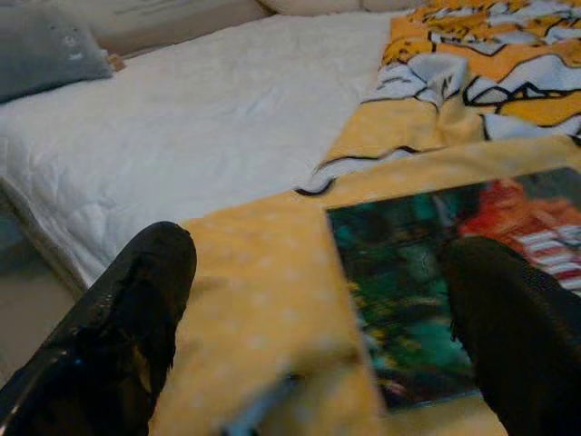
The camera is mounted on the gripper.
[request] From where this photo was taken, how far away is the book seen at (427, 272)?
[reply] 21.7cm
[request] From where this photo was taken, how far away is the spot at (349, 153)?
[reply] 34.8cm
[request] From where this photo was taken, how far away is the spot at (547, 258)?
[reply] 21.5cm
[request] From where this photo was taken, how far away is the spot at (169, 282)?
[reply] 8.0cm
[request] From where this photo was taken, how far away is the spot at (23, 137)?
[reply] 73.8cm
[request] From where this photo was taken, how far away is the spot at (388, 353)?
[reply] 19.1cm
